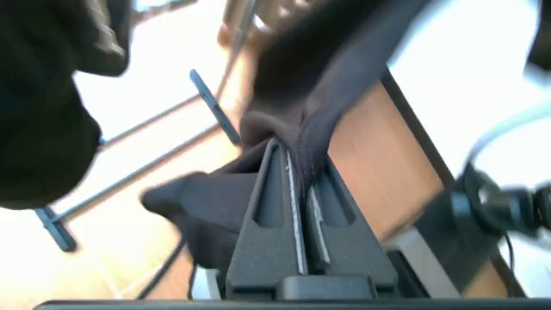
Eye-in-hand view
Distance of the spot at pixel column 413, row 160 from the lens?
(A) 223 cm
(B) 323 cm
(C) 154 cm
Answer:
C
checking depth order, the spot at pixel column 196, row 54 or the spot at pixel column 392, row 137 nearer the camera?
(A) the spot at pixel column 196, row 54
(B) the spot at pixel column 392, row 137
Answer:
A
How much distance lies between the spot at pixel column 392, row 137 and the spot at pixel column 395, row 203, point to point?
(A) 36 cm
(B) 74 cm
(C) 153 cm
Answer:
A
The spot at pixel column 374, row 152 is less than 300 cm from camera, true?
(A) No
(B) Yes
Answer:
B
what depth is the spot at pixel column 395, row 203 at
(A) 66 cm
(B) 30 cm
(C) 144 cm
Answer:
C
